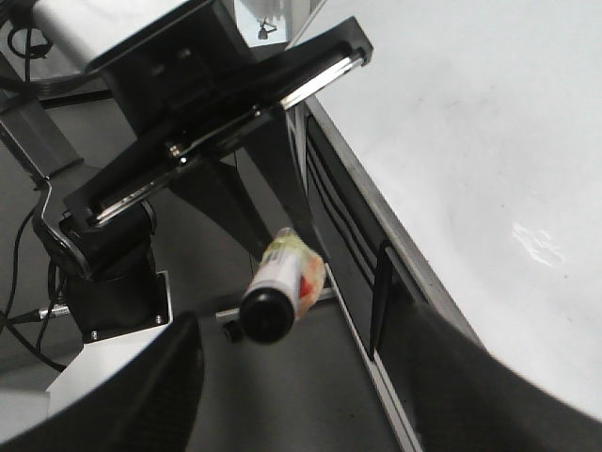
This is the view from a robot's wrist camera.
Q1. How far off is the marker located at (274, 297) from whoever took this picture?
A1. ~112 mm

Q2. Estimate the distance from the camera to the black stand located at (105, 292).
A2. ~472 mm

Q3. What distance is the surface at (374, 107) from the camera at?
A3. ~599 mm

Q4. Using depth, how far is the black stand located at (105, 292) from the whiteboard located at (489, 141)?
A4. ~406 mm

Q5. Estimate depth: the whiteboard located at (489, 141).
A5. ~437 mm

Q6. Are the camera and the surface at (559, 181) separated by more than 200 mm? Return a boolean.
A6. true

